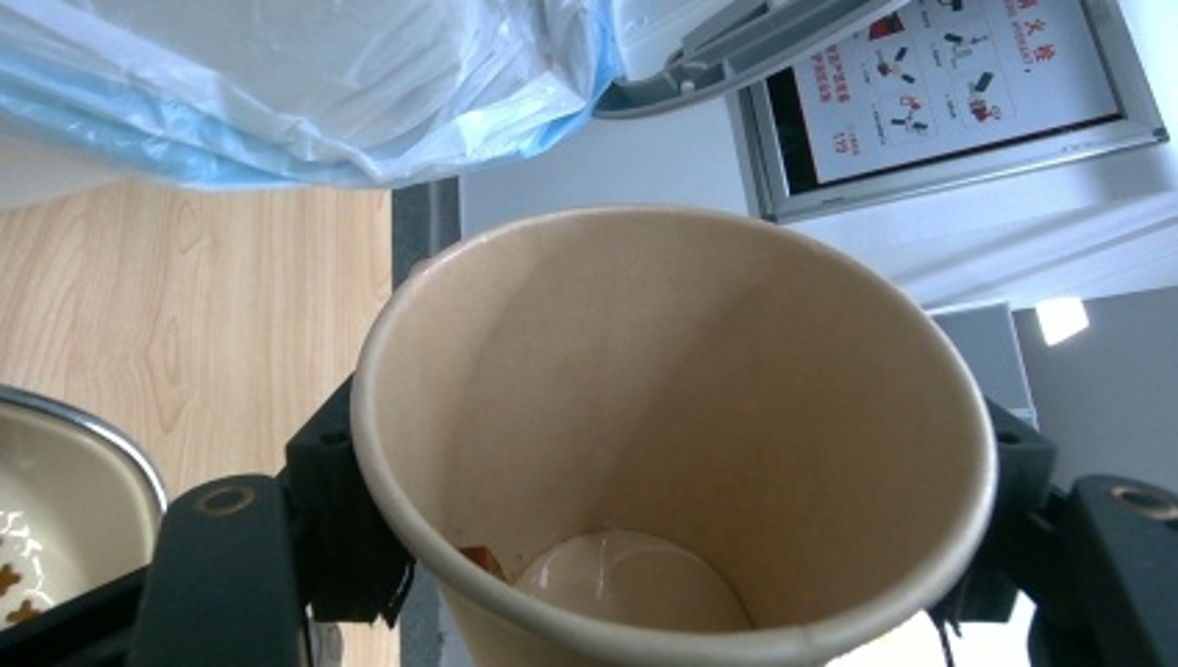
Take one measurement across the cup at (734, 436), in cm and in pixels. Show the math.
Actual size ≈ 7.1 cm
Endpoints: (354, 436), (993, 436)
Size in pixels = 993 − 354 = 639 px
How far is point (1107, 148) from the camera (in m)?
1.192
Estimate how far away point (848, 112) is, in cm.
136.9
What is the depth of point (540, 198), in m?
1.633
